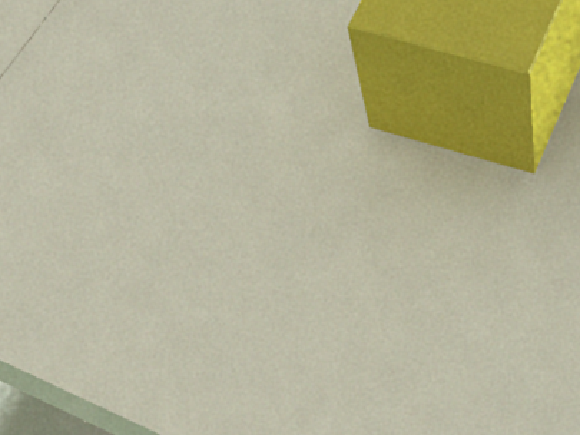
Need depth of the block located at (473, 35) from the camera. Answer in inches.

9.8

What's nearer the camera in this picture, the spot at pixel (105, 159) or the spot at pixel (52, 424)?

spot at pixel (105, 159)

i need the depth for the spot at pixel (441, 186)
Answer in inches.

10.8

